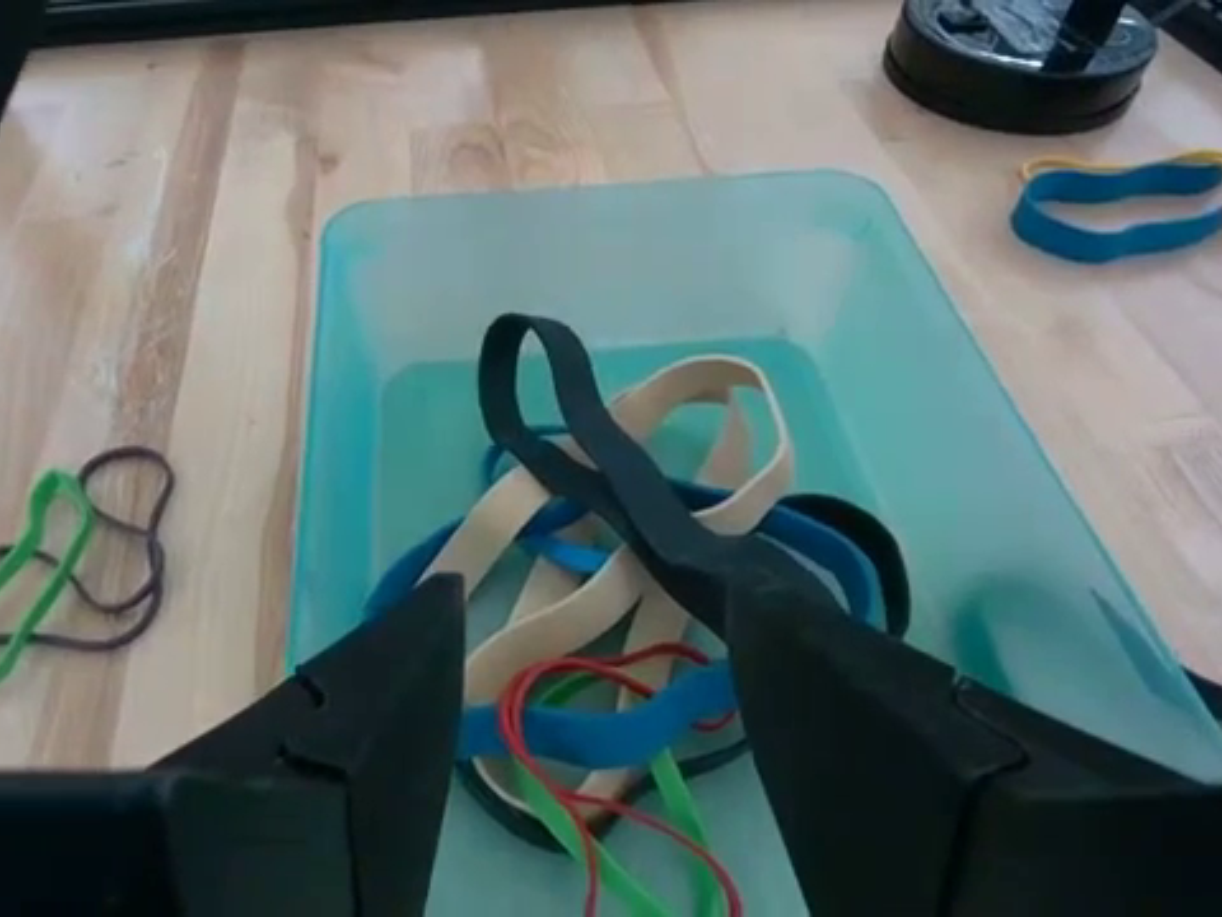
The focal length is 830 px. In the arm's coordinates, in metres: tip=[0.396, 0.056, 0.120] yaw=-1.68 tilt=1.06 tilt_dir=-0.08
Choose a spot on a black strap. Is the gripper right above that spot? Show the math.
Black strap: pixel (143, 599)
Spot straight below the gripper: (582, 844)
Gap right in the image ≈ -0.133 m
Gap up in the image ≈ 0.077 m
Image right, in the arm's axes = (cos(yaw), sin(yaw)) = (cos(-1.68), sin(-1.68)) = (-0.109, -0.994)
Image up, in the arm's axes = (-sin(yaw), cos(yaw)) = (0.994, -0.109)
Move = gap right × image right + gap up × image up = -0.133 × (-0.109, -0.994) + 0.077 × (0.994, -0.109) = (0.091, 0.124) m
Target = tip + move = (0.396, 0.056) + (0.091, 0.124) = (0.487, 0.180) m
Length of the move = √(0.091² + 0.124²) = 0.154 m
Lined up (within 0.02 m)? 0.154 ≥ 0.02, so no
